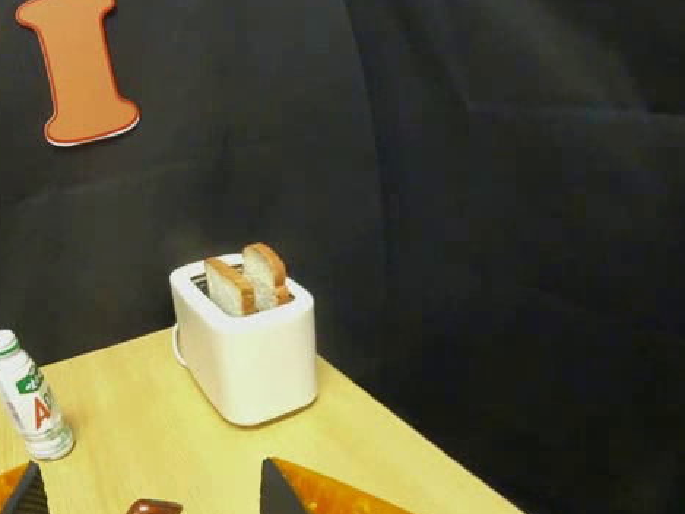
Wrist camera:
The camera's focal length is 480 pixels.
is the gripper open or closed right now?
it's open
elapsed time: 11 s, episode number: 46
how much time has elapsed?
11 seconds have elapsed.
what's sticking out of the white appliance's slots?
two slices of bread
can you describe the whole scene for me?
a light wooden table stands in front of a black cloth backdrop, with a white toaster and a white bottle with green and red markings on it. an orange-brown cutout shaped like a letter i hangs on the backdrop. parts of an orange and black gripper show along the bottom edge, with a small reddish-brown object partly in view between them.
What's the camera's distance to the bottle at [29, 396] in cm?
41.7 centimetres
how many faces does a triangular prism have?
five
